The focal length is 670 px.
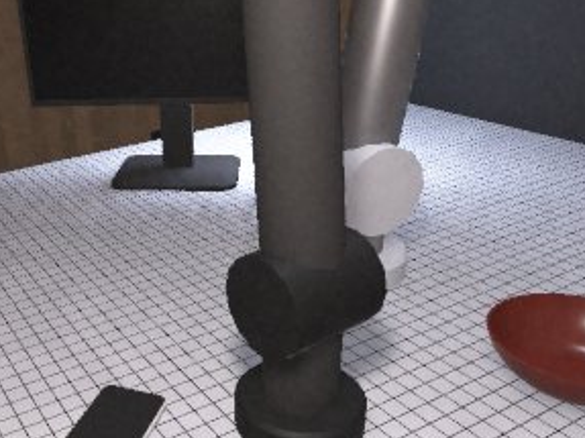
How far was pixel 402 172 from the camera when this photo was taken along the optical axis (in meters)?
0.783

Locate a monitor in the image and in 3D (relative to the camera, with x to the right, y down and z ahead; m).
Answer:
(135, 19), at (-0.256, -0.328, 1.080)

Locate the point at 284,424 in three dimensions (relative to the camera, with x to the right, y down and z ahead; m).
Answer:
(-0.007, 0.168, 0.547)

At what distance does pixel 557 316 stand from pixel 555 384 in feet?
0.457

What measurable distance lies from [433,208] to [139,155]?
0.541 meters

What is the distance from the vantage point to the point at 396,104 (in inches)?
30.17

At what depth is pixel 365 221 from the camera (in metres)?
0.784

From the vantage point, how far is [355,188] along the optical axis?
29.91 inches

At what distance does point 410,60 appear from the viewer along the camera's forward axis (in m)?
0.756

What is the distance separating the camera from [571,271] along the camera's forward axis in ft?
2.935

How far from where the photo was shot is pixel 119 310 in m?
0.759

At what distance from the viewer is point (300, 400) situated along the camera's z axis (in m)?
0.552

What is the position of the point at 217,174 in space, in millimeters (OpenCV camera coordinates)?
(-132, -78, 1168)
